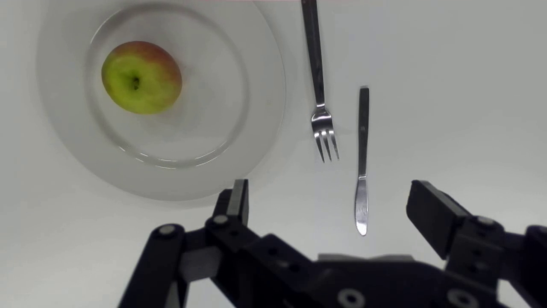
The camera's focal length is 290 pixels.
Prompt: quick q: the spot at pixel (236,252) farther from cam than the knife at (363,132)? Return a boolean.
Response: false

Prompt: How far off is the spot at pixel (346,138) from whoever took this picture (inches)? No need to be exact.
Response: I'd say 14 in.

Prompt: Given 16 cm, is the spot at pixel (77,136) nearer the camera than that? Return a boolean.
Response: false

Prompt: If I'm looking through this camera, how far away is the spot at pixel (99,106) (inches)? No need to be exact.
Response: Maybe 13 in.

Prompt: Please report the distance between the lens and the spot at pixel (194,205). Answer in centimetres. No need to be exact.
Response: The spot at pixel (194,205) sits about 38 cm away.

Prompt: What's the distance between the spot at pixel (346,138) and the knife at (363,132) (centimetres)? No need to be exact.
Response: 2 cm

